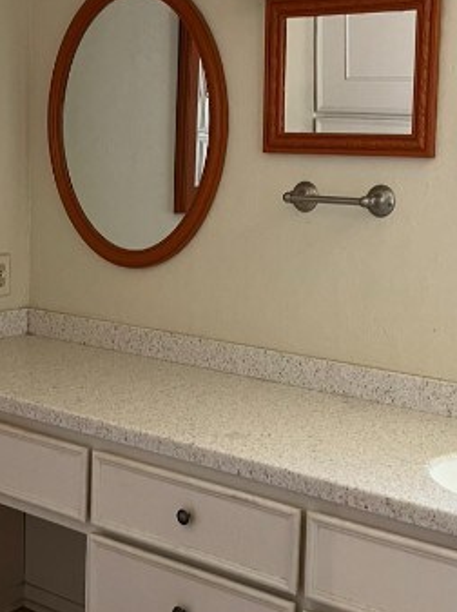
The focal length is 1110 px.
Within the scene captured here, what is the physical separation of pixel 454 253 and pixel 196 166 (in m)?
0.69

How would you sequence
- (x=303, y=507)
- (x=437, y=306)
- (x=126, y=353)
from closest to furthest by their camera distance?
(x=303, y=507)
(x=437, y=306)
(x=126, y=353)

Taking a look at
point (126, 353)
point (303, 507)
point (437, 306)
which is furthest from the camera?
point (126, 353)

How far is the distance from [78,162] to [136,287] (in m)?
0.38

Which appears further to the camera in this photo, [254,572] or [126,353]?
[126,353]

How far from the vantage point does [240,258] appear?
8.58ft

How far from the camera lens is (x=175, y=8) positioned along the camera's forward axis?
104 inches

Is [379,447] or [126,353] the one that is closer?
[379,447]

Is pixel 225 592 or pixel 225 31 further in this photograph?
pixel 225 31

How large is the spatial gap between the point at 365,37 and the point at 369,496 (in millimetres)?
1019

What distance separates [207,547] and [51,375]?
674 mm

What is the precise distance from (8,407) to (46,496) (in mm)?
206

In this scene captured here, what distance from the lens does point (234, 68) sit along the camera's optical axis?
2580mm

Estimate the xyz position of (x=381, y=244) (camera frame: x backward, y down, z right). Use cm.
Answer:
(-239, -13, 33)

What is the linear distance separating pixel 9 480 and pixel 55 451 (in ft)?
0.55

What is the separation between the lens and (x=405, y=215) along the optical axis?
7.71 feet

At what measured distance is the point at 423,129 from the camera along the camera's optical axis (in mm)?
2286

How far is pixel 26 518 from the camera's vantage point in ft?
10.4

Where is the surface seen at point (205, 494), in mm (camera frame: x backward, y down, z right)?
(-2059, 348, -42)

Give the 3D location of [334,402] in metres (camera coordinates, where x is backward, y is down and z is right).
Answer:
(-2.41, 0.21, 0.23)

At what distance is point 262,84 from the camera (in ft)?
8.30

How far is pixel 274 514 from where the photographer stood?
6.46 feet

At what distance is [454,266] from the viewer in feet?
7.52
